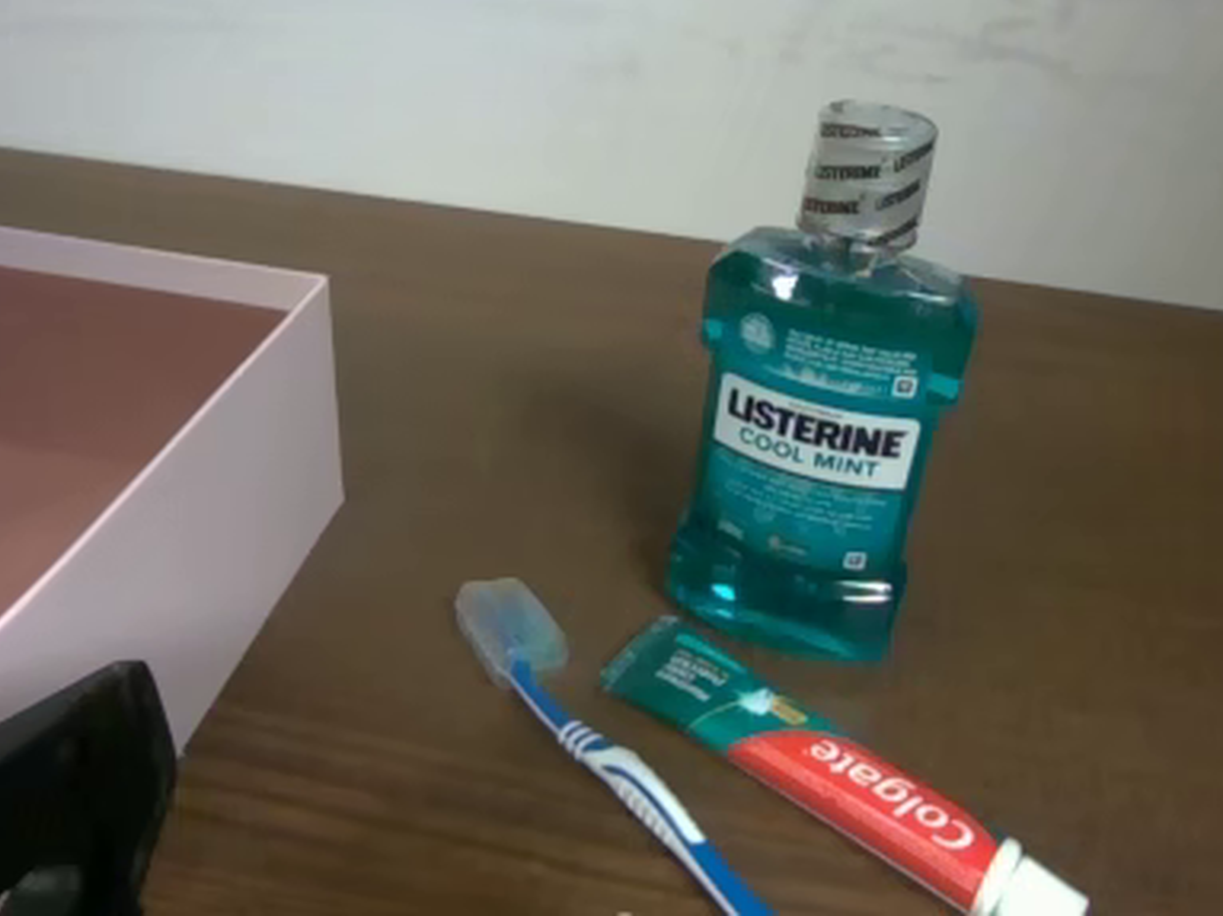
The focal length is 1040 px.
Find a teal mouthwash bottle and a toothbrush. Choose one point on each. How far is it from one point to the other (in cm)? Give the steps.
Teal mouthwash bottle: at (838, 314), depth ≈ 27.7 cm
Toothbrush: at (502, 617), depth ≈ 32.8 cm
Gap across the image ≈ 13.6 cm
Depth gap = 32.8 - 27.7 = 5.1 cm
Straight-line distance = √(gap across the image² + depth gap²) = √(13.6² + 5.1²) = 14.5 cm
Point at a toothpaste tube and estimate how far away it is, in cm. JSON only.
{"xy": [672, 675], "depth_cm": 31.2}
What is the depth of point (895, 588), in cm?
32.6
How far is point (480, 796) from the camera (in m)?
0.28
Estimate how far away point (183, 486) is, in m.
0.25
